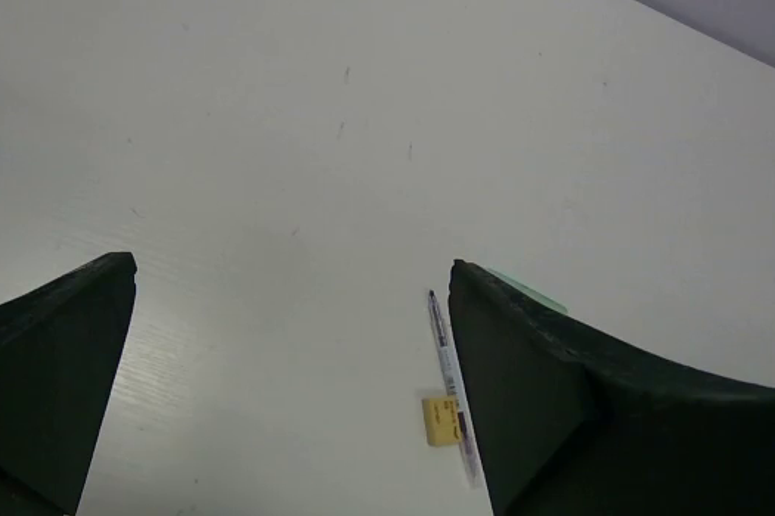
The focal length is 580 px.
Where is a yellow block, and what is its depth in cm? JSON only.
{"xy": [440, 417], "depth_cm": 41.4}
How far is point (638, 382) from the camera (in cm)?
7.0
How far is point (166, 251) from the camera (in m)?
0.406
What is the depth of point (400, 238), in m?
0.467
